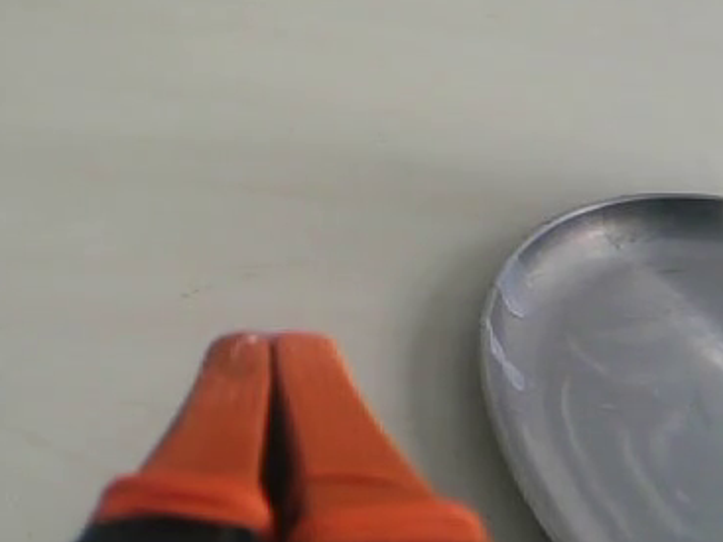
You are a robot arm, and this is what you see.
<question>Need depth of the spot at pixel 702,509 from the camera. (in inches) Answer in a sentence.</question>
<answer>Relative to the camera, the spot at pixel 702,509 sits at a depth of 13.2 in.</answer>
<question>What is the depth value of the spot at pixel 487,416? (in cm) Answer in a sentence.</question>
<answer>The camera is separated from the spot at pixel 487,416 by 35.2 cm.</answer>
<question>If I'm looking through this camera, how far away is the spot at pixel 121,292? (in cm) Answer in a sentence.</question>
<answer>The spot at pixel 121,292 is at a depth of 36.4 cm.</answer>
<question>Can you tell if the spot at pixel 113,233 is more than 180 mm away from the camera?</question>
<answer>Yep.</answer>
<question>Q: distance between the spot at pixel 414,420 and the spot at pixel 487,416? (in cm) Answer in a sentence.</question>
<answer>The distance from the spot at pixel 414,420 to the spot at pixel 487,416 is 2.7 cm.</answer>
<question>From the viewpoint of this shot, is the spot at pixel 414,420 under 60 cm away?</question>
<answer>Yep.</answer>
